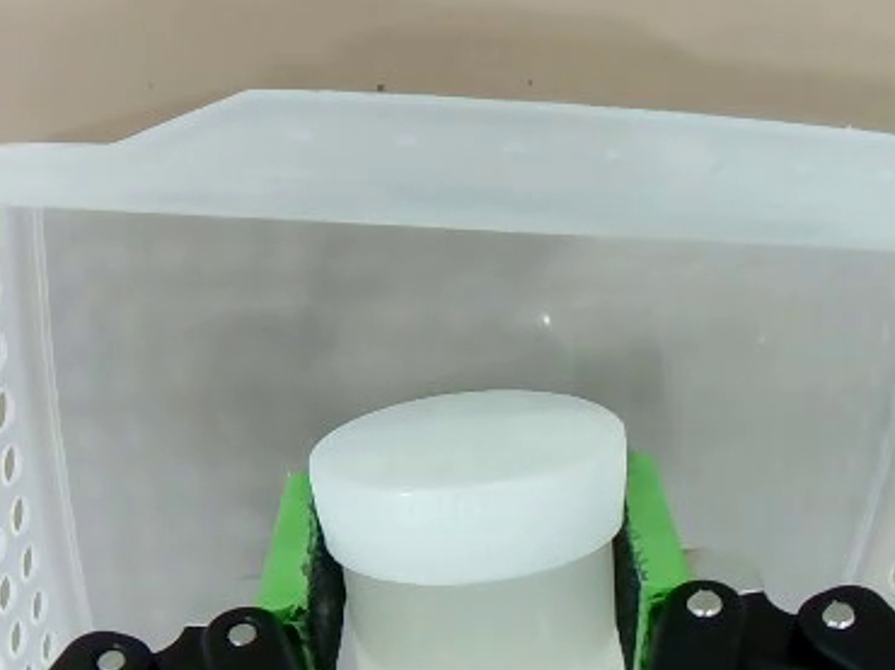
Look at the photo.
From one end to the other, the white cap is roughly 1.9 in.
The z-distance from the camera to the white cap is 4.8 in.
